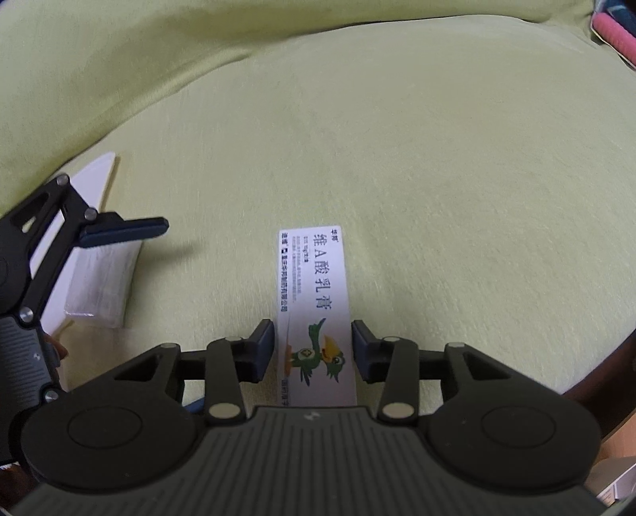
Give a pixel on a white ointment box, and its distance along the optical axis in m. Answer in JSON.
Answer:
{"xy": [312, 286], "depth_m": 0.147}

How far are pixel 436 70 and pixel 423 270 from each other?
0.281 m

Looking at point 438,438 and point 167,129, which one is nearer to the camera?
point 438,438

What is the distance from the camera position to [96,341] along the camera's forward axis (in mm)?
196

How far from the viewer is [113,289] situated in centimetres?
19.9

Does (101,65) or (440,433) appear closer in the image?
(440,433)

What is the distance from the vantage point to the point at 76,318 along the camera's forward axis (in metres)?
0.197

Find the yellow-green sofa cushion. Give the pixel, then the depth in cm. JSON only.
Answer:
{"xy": [436, 198], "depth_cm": 20.2}

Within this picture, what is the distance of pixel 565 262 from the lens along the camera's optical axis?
0.505ft

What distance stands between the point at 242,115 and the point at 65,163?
1.501 feet

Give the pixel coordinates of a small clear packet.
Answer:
[99,286]

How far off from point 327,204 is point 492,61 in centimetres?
34.0

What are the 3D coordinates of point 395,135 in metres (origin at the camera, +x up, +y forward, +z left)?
(0.108, 0.246, -0.077)

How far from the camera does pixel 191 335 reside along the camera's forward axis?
187 millimetres

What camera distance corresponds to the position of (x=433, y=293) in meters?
0.171

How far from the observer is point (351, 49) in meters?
0.368

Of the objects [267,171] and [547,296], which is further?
[267,171]

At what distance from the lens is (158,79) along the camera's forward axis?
40.5 centimetres

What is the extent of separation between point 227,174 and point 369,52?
0.285 m

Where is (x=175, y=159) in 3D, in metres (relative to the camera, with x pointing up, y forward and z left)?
(0.110, 0.306, 0.157)

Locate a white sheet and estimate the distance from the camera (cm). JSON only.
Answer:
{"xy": [95, 174], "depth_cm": 34.1}
